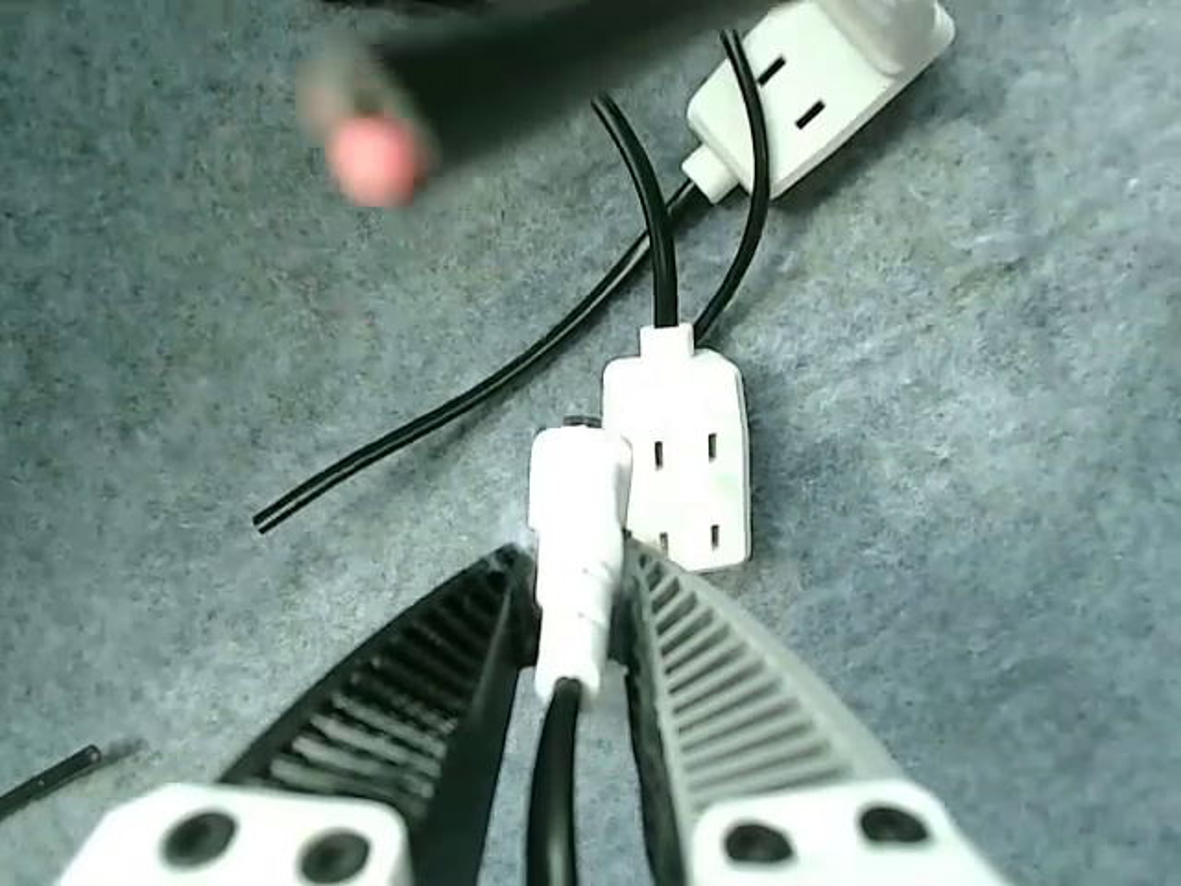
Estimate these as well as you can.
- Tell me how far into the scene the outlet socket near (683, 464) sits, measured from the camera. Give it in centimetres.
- Its depth is about 18.6 cm.
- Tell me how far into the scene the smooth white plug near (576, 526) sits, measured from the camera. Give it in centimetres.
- Its depth is about 12.6 cm.
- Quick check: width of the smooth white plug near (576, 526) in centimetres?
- Approximately 1.3 cm.
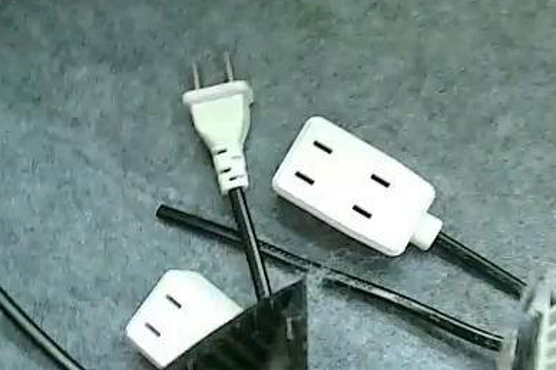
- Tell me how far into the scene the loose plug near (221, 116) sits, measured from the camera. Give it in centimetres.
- Its depth is about 23.4 cm.
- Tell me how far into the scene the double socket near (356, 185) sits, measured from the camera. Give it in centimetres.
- Its depth is about 21.1 cm.
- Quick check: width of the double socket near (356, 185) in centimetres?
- Approximately 3.0 cm.
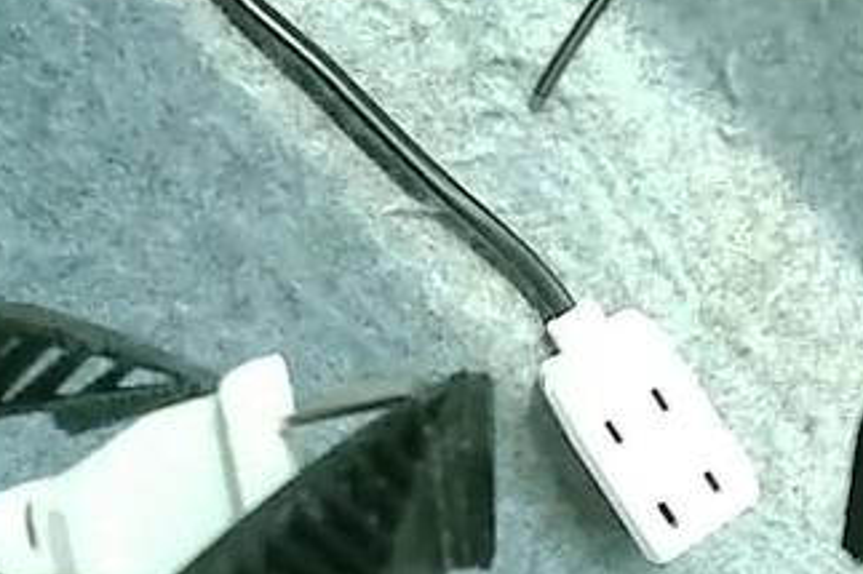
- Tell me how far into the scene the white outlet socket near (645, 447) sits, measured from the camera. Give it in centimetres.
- Its depth is about 25.3 cm.
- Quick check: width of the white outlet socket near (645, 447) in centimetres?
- Approximately 2.9 cm.
